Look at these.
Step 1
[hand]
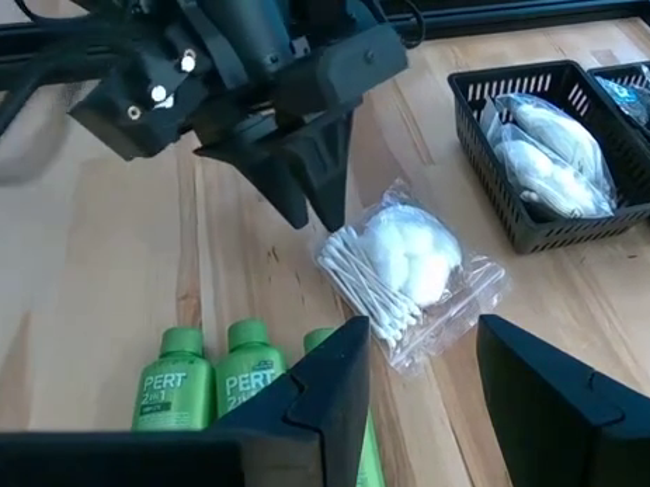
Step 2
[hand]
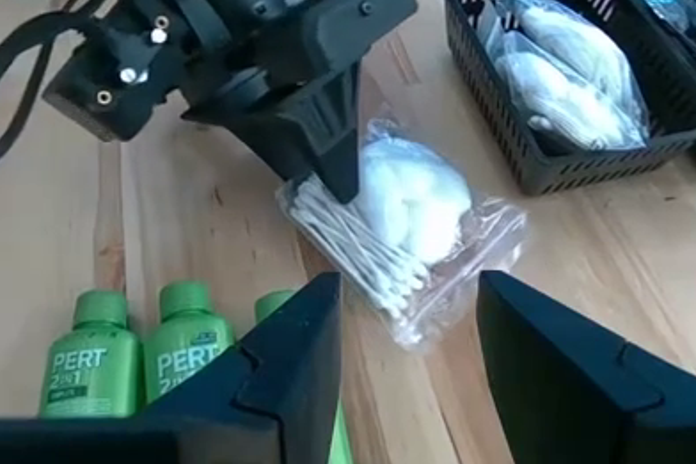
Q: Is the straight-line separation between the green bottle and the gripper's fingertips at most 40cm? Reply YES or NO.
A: YES.
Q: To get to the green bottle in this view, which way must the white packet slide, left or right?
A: left
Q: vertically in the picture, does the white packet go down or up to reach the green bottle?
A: down
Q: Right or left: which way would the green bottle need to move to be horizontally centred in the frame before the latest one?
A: right
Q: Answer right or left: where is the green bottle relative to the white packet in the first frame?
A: left
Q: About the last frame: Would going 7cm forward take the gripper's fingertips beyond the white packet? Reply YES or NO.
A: NO.
